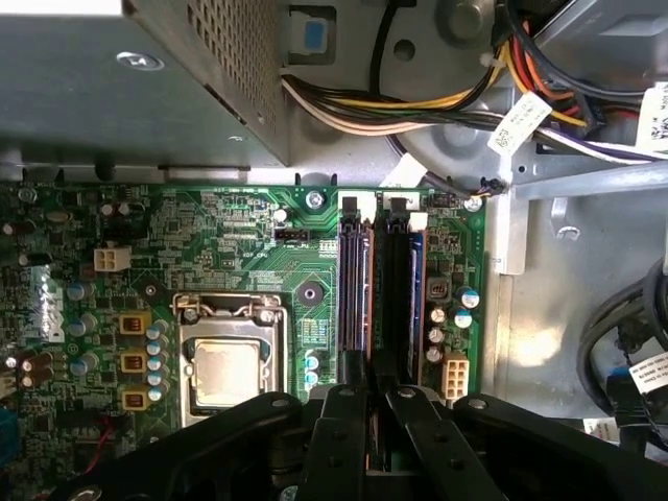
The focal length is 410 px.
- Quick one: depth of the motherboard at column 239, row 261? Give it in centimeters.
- around 19 centimeters
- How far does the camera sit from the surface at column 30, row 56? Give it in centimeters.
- around 6 centimeters
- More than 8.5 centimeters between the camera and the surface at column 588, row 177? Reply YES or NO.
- YES
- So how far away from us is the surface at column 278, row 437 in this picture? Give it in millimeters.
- around 103 millimeters
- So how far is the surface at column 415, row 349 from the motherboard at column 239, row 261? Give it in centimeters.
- around 9 centimeters
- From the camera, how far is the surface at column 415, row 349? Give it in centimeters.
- around 17 centimeters
